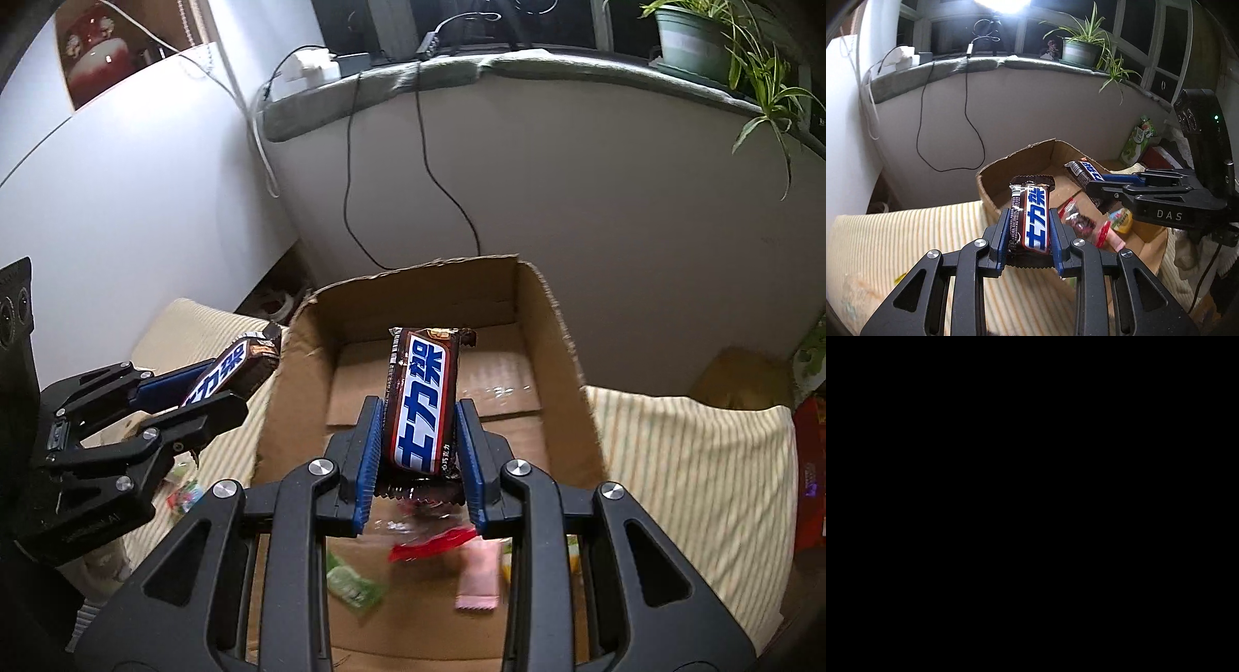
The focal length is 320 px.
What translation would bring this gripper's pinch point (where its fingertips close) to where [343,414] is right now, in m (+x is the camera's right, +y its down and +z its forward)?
(-0.054, 0.029, 0.096)

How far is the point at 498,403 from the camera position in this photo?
0.668 ft

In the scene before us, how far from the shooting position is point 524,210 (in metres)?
0.429

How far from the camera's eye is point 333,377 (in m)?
0.249

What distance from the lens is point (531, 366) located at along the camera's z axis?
0.214 metres

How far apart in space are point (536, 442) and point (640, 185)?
0.366 m

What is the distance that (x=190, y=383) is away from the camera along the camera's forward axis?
135mm

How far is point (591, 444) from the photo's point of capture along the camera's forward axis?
0.403 ft

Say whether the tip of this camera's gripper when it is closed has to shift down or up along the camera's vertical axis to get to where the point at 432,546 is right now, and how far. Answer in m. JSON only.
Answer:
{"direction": "down", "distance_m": 0.077}

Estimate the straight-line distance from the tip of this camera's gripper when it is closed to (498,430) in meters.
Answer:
0.088

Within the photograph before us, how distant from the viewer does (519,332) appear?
23.6cm

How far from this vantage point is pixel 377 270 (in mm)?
651

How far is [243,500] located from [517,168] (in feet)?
1.480

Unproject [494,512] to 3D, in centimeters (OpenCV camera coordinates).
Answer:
(2.0, 4.6, 6.8)

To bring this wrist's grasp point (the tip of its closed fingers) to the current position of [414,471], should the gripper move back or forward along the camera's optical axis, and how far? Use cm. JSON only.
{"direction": "back", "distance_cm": 2.4}

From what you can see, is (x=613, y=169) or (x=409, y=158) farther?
(x=409, y=158)

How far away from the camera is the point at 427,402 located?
4.57 inches

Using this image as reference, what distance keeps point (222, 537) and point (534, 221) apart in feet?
1.604

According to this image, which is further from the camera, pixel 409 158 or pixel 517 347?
pixel 409 158

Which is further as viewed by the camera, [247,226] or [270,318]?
[270,318]

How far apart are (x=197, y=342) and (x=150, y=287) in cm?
20.6

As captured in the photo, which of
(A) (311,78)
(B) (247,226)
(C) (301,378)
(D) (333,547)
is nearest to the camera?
(D) (333,547)

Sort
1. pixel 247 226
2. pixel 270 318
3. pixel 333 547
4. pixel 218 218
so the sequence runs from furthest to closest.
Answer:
pixel 270 318 > pixel 247 226 > pixel 218 218 > pixel 333 547

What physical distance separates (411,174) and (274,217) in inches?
13.64

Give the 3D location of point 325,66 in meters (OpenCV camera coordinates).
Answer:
(-0.147, -0.420, 0.369)

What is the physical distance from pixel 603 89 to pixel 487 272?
0.973ft

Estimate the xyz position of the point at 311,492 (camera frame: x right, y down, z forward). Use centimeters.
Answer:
(-2.5, 4.1, 6.7)
